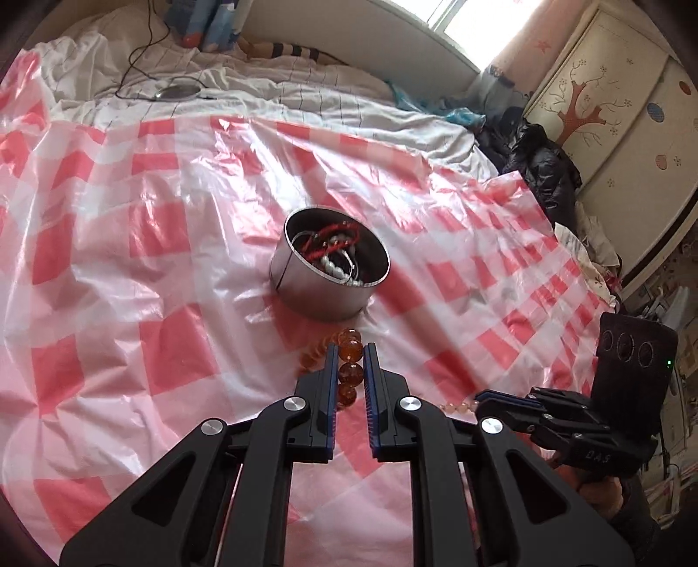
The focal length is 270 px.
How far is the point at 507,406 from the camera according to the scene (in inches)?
5.30

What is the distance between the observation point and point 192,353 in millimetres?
159

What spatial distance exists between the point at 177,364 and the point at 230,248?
10.8cm

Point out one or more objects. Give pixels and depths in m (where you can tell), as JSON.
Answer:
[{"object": "amber bead bracelet", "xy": [351, 374]}, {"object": "round metal tin", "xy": [325, 294], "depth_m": 0.201}, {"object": "painted wardrobe", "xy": [611, 109]}]

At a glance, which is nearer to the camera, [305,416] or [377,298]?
[305,416]

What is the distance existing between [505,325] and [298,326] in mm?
306

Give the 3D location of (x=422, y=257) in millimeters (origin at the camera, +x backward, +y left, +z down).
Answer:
(-321, -93, -31)

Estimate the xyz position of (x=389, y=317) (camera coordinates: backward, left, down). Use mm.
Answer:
(-255, -41, 33)

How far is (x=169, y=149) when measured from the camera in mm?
245

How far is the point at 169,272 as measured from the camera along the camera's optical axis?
0.178 m

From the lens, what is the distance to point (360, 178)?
15.63 inches

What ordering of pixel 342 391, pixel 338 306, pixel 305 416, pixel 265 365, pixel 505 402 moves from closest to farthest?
pixel 305 416, pixel 342 391, pixel 505 402, pixel 265 365, pixel 338 306

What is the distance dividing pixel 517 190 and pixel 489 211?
0.925 feet

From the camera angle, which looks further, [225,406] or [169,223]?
[169,223]

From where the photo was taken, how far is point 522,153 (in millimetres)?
782

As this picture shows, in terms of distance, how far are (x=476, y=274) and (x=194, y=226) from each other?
364mm

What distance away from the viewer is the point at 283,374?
0.590 feet

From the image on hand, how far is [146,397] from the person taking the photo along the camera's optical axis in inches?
5.06
